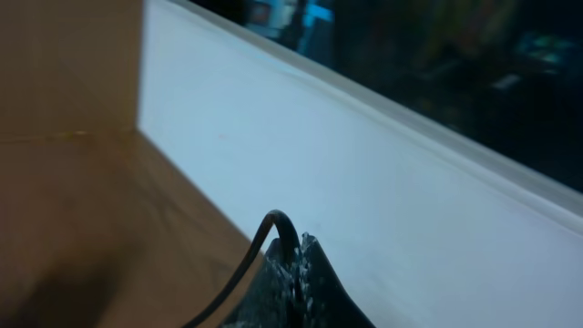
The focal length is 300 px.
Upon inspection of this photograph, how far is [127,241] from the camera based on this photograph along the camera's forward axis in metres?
0.536

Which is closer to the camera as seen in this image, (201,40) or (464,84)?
(201,40)

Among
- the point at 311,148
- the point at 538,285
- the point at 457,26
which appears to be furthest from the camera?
the point at 457,26

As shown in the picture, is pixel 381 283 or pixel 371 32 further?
pixel 371 32

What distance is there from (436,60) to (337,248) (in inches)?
38.87

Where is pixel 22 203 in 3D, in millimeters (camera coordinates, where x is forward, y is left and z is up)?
(540, 492, -76)

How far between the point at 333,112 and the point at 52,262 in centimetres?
50.4

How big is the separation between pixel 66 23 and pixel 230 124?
0.415 metres

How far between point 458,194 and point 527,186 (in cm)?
6.8

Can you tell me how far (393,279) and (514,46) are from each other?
3.362 feet

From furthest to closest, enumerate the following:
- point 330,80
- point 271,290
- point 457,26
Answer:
point 457,26
point 330,80
point 271,290

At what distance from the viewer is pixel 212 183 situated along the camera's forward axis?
0.703 m

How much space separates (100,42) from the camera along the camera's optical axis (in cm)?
68.4

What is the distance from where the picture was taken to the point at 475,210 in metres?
0.352

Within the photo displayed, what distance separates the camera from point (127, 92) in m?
0.777

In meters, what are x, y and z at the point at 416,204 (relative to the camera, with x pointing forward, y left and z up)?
(0.397, -0.172, -0.056)

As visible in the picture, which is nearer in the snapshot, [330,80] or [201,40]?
[330,80]

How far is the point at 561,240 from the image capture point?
0.307 meters

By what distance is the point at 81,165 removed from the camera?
0.668m

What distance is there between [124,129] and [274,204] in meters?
0.524

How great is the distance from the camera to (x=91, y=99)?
2.389 feet

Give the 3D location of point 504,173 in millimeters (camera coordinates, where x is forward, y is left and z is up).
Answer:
(335, -246, -12)

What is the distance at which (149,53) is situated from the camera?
0.754 metres
